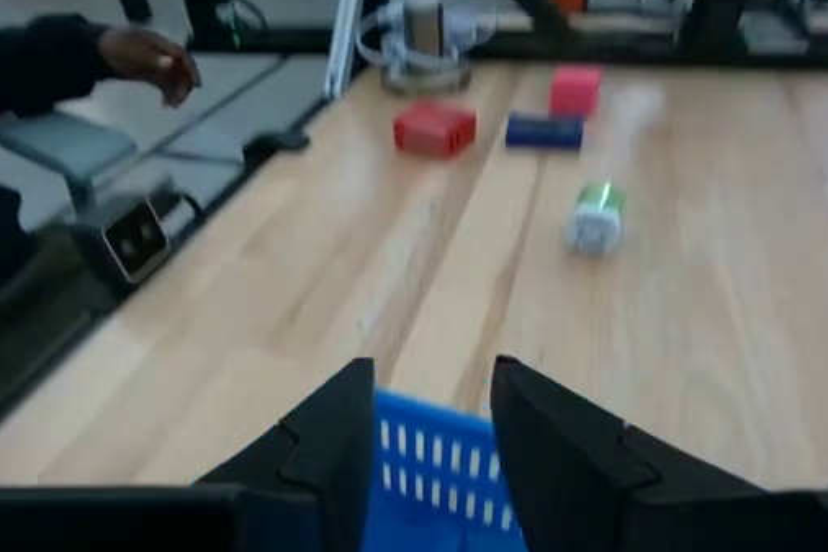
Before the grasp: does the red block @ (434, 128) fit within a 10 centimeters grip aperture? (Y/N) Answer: Y
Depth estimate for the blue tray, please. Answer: 20.6 centimeters
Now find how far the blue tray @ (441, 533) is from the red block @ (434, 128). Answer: 31.7 centimeters
